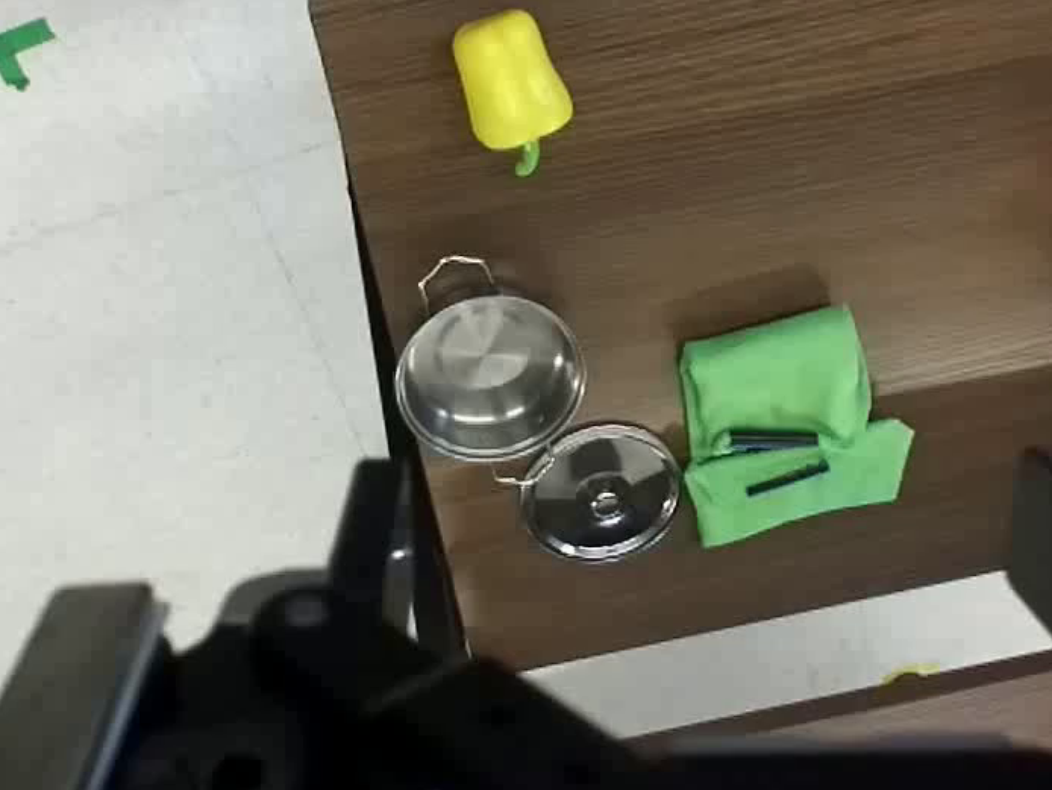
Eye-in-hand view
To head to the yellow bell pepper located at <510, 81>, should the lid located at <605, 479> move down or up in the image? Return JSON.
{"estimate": "up"}
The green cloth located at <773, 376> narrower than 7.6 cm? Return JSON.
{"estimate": false}
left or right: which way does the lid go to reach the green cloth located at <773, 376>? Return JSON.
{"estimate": "right"}
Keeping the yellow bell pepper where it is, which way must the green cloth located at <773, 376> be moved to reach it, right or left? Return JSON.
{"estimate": "left"}
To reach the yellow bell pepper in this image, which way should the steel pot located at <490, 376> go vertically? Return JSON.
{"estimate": "up"}
